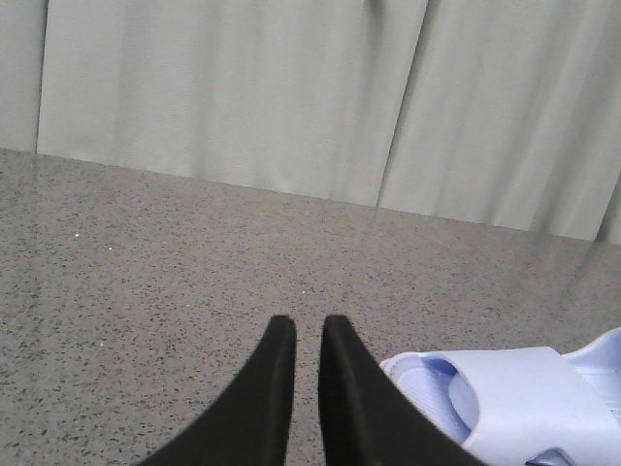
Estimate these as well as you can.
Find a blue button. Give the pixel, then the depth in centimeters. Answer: No blue button in view, so I can't say.
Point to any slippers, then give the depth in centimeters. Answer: [514, 398], 27.0 centimetres
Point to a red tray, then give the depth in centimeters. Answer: I don't see a red tray.
